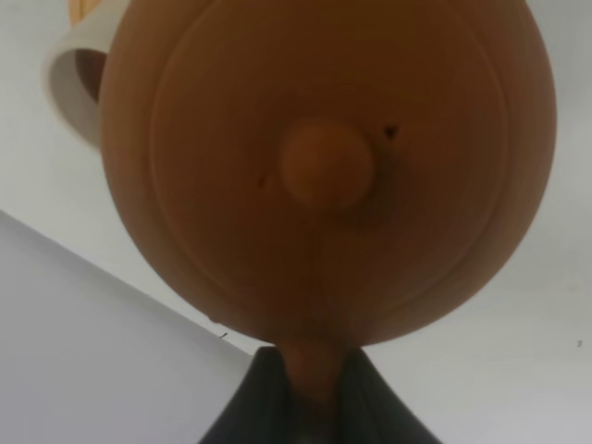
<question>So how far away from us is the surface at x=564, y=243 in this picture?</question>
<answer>About 0.246m from the camera.</answer>
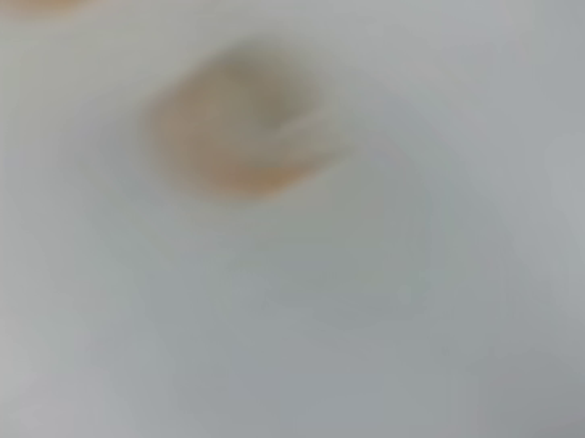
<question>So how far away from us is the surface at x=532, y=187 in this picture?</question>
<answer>About 0.467m from the camera.</answer>
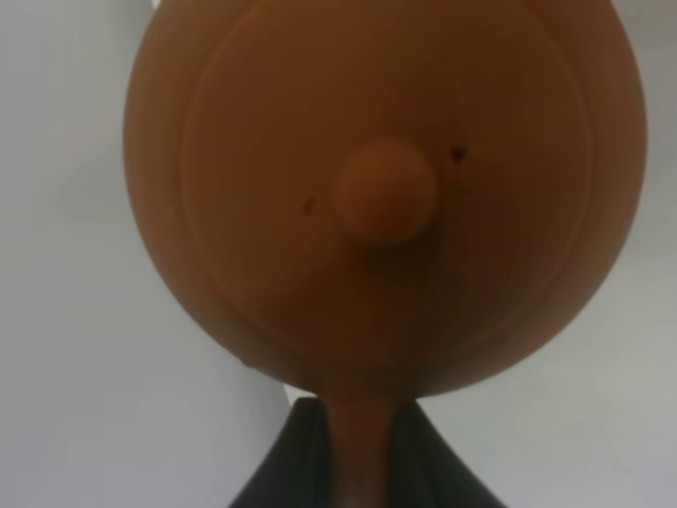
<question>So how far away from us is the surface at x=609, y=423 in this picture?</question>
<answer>About 0.236m from the camera.</answer>
